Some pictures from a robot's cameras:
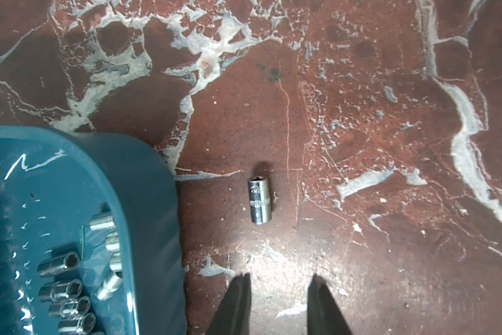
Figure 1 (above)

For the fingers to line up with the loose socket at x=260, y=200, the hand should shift 11 millimeters to the left.
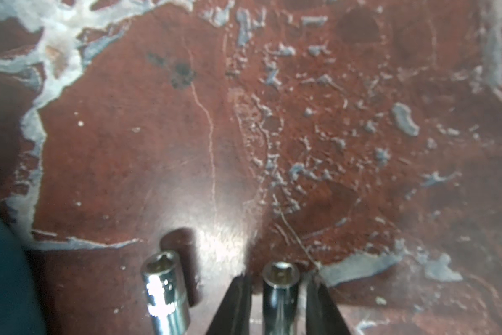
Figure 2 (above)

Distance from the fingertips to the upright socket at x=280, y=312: 8 millimeters.
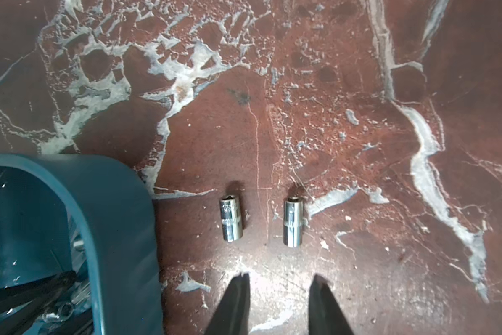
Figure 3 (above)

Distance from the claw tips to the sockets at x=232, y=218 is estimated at 87 millimeters.
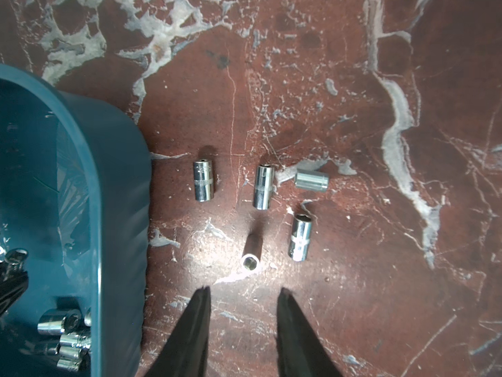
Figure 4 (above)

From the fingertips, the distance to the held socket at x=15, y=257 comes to 176 millimeters.
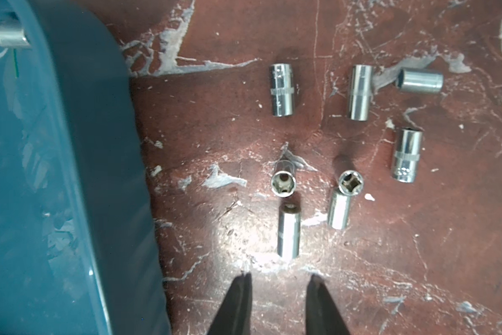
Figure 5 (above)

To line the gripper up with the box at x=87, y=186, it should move 69 millimeters to the left and 24 millimeters up.
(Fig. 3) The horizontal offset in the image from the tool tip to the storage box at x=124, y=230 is 85 millimeters to the left.
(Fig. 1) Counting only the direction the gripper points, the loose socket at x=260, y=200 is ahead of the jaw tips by 71 millimeters.
